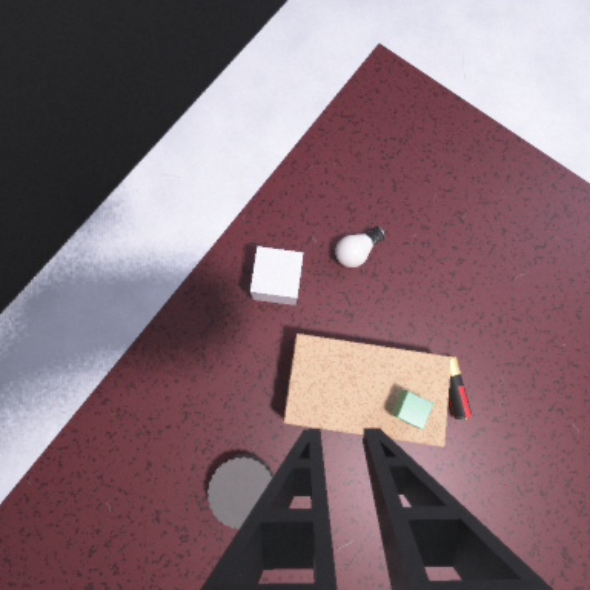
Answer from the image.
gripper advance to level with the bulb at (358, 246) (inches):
10.5
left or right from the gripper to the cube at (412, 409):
right
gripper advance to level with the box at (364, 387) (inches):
8.1
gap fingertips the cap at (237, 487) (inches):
10.4
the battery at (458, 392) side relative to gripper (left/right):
right
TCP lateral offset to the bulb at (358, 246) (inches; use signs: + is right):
1.6
